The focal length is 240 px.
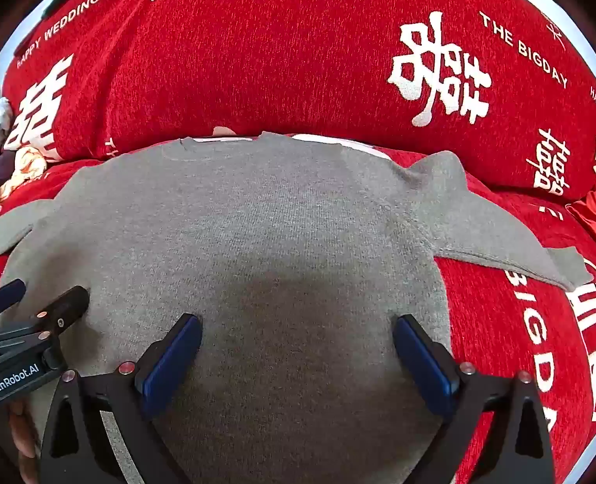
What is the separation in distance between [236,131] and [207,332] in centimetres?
32.4

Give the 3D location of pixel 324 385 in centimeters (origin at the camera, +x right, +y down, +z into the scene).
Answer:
(1.1, 6.1, 8.9)

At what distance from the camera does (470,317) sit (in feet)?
0.378

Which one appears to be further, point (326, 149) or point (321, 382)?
point (326, 149)

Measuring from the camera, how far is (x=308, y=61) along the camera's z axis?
9.86 inches

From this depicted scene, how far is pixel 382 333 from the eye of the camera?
105mm

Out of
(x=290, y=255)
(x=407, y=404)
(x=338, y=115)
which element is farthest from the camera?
(x=338, y=115)

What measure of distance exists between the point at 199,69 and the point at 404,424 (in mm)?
415

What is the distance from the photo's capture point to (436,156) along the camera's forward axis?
0.680 ft

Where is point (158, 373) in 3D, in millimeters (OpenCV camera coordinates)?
(-48, 45, 63)

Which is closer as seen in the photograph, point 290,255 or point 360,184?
point 290,255

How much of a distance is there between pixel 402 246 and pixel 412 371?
83 mm

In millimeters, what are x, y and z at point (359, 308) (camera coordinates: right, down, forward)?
(31, 33, 115)

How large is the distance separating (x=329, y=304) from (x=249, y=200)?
0.354 feet

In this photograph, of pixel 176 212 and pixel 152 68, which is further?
pixel 152 68

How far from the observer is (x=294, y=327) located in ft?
0.355

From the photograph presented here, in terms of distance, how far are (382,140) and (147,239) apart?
338mm

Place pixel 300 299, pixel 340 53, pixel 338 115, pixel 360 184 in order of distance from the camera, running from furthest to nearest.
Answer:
pixel 338 115 → pixel 340 53 → pixel 360 184 → pixel 300 299

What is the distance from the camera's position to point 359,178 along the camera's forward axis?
0.707 ft

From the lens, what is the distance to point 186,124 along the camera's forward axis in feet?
1.062

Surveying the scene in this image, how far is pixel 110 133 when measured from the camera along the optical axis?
32.1cm

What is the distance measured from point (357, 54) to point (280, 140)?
0.533 ft

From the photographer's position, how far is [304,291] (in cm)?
12.2
